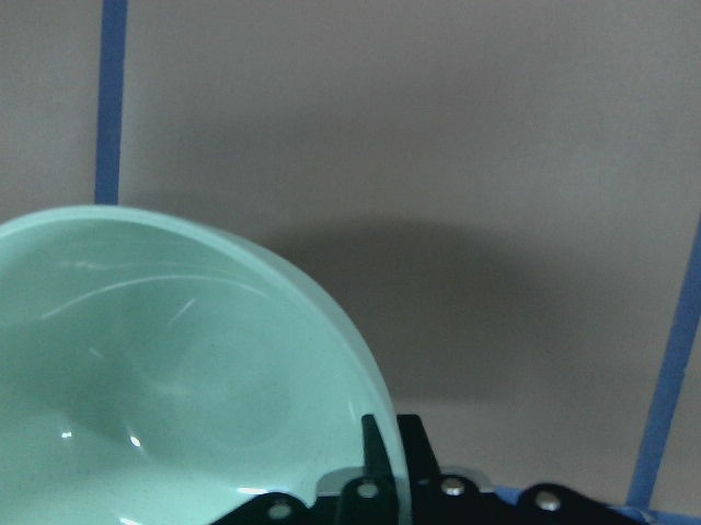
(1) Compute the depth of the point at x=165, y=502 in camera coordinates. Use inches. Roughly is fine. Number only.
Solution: 7
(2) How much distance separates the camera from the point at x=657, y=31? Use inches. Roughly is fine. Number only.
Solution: 7
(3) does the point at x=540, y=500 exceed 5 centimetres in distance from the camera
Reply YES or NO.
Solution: YES
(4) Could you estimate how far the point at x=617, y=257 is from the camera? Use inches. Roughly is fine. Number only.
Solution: 8
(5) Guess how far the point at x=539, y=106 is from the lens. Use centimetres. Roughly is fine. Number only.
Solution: 19
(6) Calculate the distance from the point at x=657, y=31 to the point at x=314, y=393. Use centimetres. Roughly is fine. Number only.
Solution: 18
